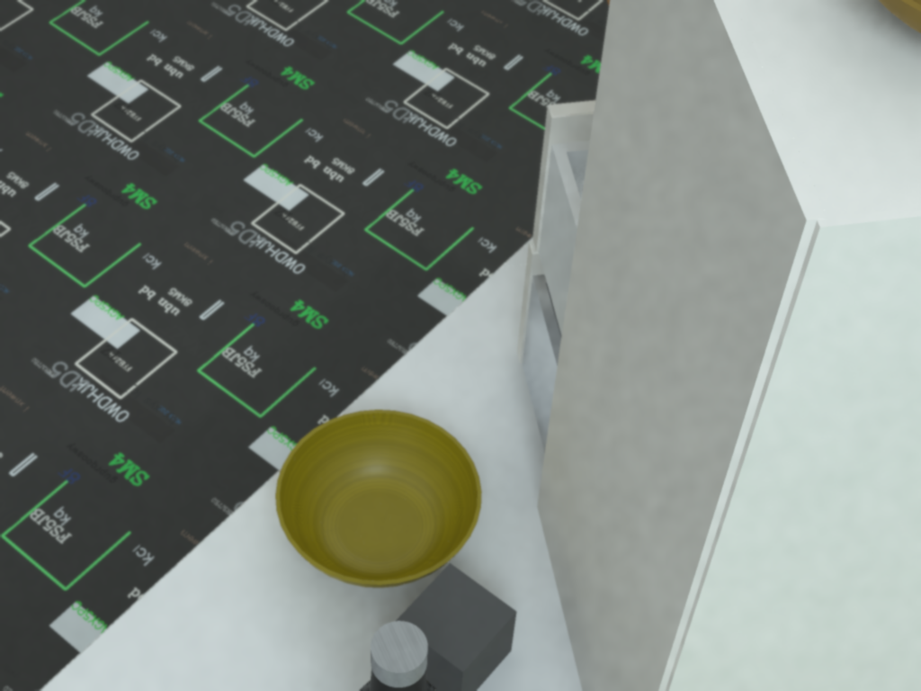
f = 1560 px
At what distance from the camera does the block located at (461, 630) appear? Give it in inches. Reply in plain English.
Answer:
Approximately 40.1 inches.
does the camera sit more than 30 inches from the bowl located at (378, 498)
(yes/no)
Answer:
Yes.
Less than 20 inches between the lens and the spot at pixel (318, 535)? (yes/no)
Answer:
No.
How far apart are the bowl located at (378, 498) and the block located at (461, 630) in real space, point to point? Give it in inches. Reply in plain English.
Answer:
They're about 6.1 inches apart.
